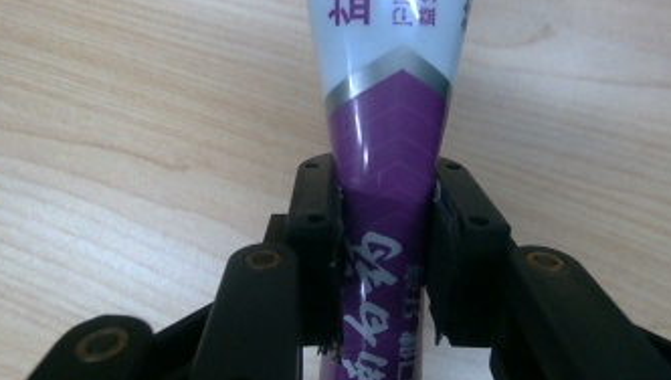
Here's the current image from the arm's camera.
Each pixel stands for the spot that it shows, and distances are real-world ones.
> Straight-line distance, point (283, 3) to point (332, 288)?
It comes to 13.2 centimetres.
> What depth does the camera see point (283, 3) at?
Point (283, 3) sits about 17.3 centimetres away.
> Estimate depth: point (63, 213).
Depth: 18.1 centimetres.
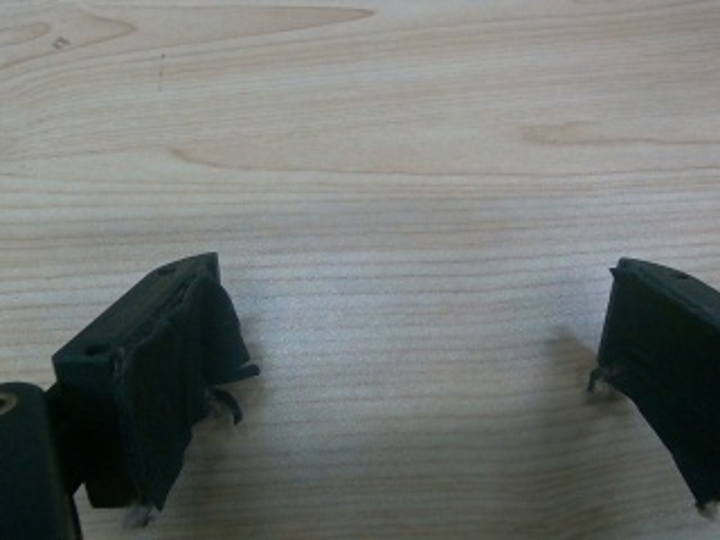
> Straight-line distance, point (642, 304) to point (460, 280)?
It comes to 4.0 centimetres.
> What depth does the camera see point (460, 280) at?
Point (460, 280) sits about 10.9 centimetres away.
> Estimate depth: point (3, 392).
Depth: 5.8 centimetres.
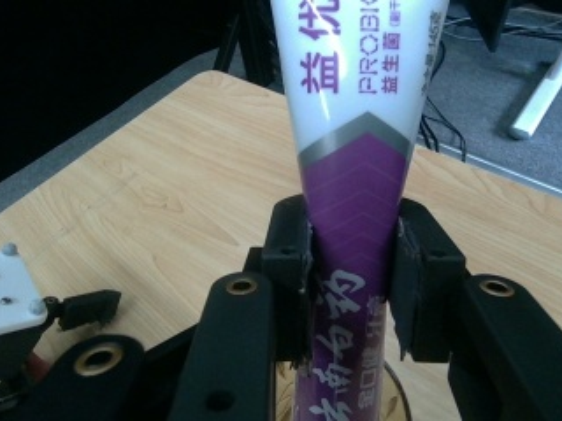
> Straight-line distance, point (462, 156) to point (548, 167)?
It comes to 24.9 centimetres.
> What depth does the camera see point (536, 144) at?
Point (536, 144) sits about 115.2 centimetres away.
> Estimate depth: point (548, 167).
Depth: 108.9 centimetres.
